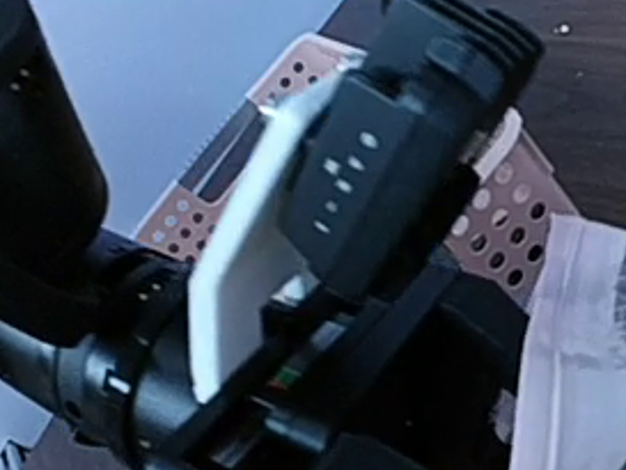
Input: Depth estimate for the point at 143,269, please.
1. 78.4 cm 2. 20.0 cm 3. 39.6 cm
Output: 2. 20.0 cm
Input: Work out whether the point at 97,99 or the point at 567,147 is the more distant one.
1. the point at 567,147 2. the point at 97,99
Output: 2. the point at 97,99
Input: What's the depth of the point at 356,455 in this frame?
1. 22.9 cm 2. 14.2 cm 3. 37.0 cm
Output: 2. 14.2 cm
